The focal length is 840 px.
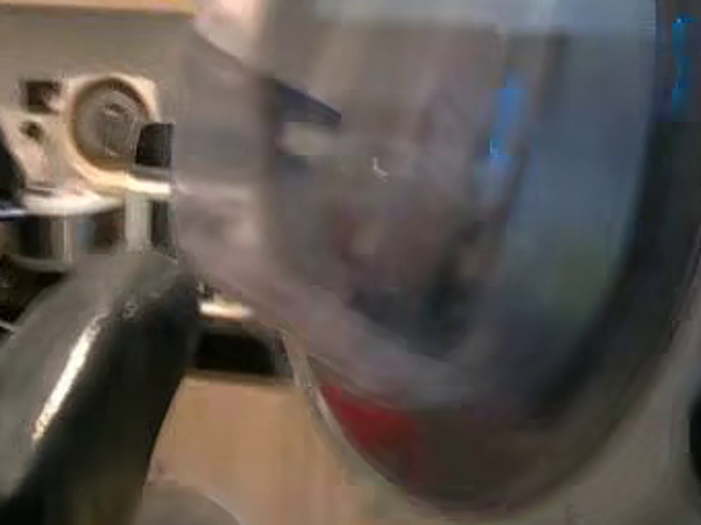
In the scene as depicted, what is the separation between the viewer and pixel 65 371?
0.07m

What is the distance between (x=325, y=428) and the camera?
512 millimetres

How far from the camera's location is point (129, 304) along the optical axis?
7.9 centimetres

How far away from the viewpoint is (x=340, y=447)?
493 mm

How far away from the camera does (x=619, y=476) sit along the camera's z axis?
26.2cm

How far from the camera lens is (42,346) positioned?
0.07m

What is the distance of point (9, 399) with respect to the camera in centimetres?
6.7
